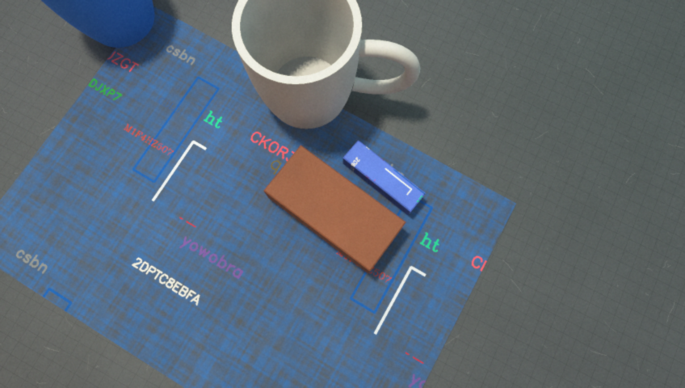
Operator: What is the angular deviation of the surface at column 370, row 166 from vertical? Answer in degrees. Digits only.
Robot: 90
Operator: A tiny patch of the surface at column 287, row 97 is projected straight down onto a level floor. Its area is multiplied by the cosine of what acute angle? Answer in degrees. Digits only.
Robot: 89
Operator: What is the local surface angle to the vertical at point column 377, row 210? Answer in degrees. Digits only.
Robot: 90
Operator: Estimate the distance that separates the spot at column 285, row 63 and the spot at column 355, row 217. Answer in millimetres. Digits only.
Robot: 134
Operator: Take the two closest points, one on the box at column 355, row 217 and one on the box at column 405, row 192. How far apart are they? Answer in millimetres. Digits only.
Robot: 10
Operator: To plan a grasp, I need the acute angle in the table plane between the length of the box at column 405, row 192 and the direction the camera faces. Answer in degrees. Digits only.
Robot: 51
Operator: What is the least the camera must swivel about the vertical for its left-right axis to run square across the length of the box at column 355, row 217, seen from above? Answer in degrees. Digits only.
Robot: 54
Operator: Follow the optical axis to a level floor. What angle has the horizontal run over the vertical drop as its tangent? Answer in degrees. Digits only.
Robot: 13
